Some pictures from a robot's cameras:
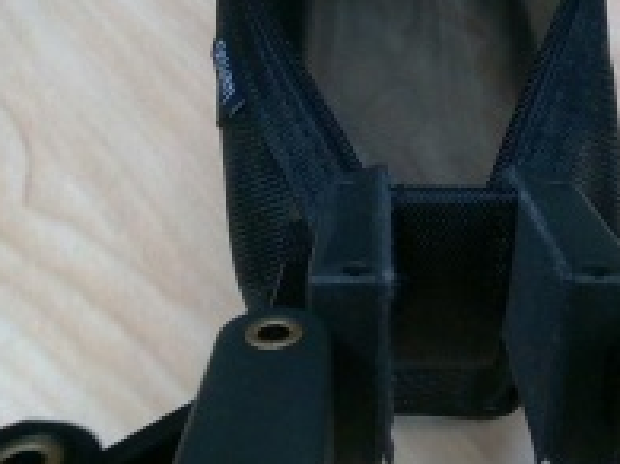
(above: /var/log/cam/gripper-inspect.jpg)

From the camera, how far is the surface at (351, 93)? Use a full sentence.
From where the picture was taken, the surface at (351, 93) is about 228 mm away.
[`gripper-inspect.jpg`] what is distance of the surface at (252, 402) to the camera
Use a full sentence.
The picture puts the surface at (252, 402) at a depth of 64 mm.
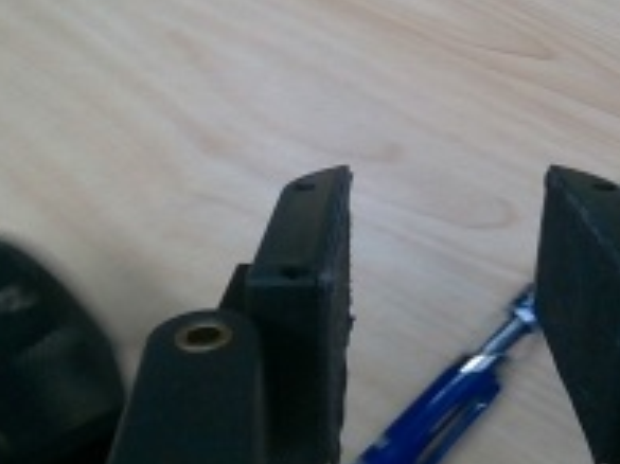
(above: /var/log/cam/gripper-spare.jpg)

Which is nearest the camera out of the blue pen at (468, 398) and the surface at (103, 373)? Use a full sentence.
Checking the blue pen at (468, 398) against the surface at (103, 373), the one with less depth is the surface at (103, 373).
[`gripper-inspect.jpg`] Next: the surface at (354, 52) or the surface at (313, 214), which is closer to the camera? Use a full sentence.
Of the surface at (354, 52) and the surface at (313, 214), the camera is closer to the surface at (313, 214).
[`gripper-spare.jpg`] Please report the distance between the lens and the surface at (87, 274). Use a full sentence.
The distance between the lens and the surface at (87, 274) is 216 mm.
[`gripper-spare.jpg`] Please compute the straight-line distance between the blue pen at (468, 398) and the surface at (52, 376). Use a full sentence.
The distance from the blue pen at (468, 398) to the surface at (52, 376) is 99 mm.
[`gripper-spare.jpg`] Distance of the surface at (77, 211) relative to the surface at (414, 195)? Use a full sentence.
As the crow flies, the surface at (414, 195) to the surface at (77, 211) is 107 mm.
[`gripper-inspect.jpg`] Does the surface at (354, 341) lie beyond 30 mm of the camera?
Yes.
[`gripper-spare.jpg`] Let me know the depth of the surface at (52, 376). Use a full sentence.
The picture puts the surface at (52, 376) at a depth of 135 mm.
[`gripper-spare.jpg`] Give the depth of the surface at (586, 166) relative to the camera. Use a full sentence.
Relative to the camera, the surface at (586, 166) sits at a depth of 209 mm.
